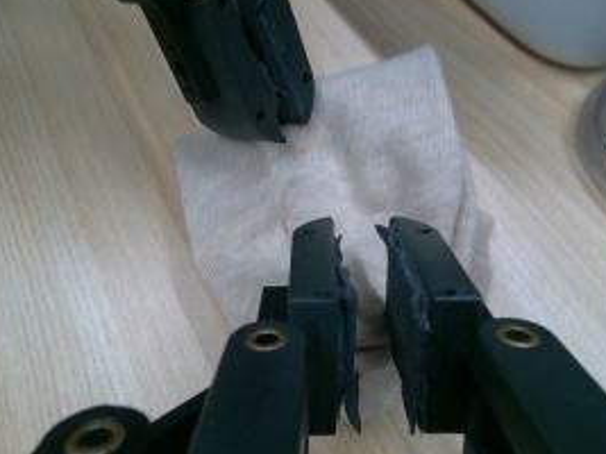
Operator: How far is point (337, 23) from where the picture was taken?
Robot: 19.6 centimetres
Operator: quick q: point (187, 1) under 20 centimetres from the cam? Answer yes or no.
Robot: yes
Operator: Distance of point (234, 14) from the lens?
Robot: 11.2 centimetres
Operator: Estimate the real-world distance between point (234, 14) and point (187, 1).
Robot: 1.1 centimetres
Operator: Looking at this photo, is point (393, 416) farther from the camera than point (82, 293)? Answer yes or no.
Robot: no
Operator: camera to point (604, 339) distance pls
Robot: 13.4 centimetres
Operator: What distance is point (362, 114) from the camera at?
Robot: 13.4 centimetres
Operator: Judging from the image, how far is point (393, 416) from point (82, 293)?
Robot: 9.8 centimetres
